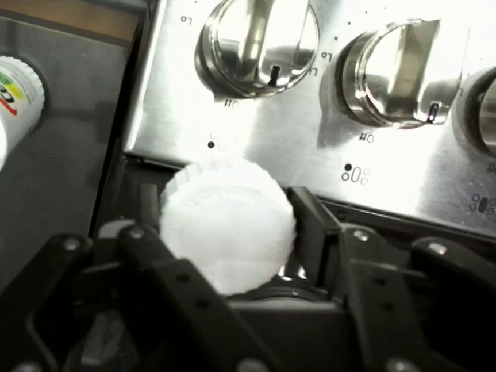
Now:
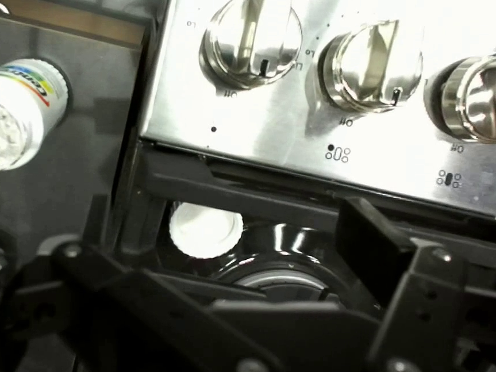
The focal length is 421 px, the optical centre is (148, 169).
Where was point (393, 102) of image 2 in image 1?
[430, 118]
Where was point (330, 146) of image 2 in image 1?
[347, 166]
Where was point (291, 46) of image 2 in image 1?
[307, 49]
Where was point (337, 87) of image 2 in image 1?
[358, 96]
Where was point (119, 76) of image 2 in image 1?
[105, 77]
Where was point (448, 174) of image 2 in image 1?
[483, 199]
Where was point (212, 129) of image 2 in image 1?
[210, 145]
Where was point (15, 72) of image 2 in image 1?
out of view
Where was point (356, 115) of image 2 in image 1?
[377, 130]
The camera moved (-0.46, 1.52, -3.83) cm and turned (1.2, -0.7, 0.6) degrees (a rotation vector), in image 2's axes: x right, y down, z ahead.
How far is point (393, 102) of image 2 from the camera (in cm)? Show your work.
In image 1: (430, 118)
Lens distortion: small
Without the rotation = (430, 118) rotated by (-1.2, 0.7, -0.6) degrees = (436, 124)
Disparity in x = 436 - 393 = 43 px
Pixels from centre = 436 - 148 = 288 px
Depth = (focal length × move right - pixels from centre × move ahead) / disparity = (421 × (-0.46) - 288 × (-3.83)) / 43 = (-193.66 - (-1103.04)) / 43 = 909.38 / 43 = 21.1 cm
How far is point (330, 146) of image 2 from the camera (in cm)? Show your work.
In image 1: (347, 166)
Lens distortion: small
Without the rotation = (347, 166) rotated by (-1.2, 0.7, -0.6) degrees = (353, 173)
Disparity in y = 173 - 146 = 27 px
Pixels from centre = 173 - 169 = 4 px
Depth = (focal length × move down - pixels from centre × move ahead) / disparity = (421 × 1.52 - 4 × (-3.83)) / 27 = (639.92 - (-15.32)) / 27 = 655.24 / 27 = 24.3 cm
